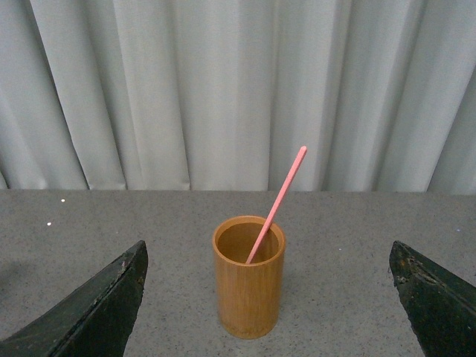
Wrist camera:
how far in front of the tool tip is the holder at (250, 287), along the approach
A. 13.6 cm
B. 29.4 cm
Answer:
A. 13.6 cm
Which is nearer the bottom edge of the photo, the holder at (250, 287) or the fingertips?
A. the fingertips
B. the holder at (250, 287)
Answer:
B. the holder at (250, 287)
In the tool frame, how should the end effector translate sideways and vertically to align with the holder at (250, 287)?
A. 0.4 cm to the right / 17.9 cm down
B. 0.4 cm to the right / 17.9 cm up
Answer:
A. 0.4 cm to the right / 17.9 cm down
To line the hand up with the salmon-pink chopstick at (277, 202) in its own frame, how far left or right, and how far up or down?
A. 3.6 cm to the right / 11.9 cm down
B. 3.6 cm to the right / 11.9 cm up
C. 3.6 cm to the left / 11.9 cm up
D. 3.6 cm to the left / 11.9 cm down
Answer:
A. 3.6 cm to the right / 11.9 cm down
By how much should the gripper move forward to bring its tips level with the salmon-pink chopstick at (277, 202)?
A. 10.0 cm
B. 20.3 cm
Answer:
B. 20.3 cm
